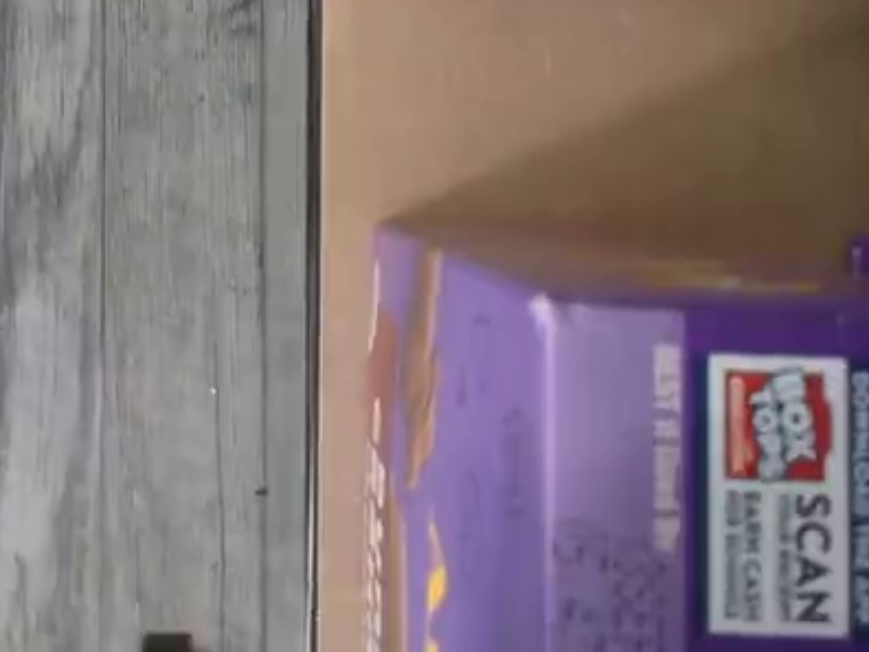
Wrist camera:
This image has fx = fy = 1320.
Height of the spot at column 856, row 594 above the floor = 27.3cm
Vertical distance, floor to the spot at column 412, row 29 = 7.0cm
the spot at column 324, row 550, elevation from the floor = 6.9cm
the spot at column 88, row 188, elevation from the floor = 0.0cm
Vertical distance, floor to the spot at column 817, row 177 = 7.3cm
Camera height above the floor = 39.3cm
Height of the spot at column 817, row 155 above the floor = 7.3cm
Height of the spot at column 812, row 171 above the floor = 7.3cm
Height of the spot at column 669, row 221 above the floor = 7.2cm
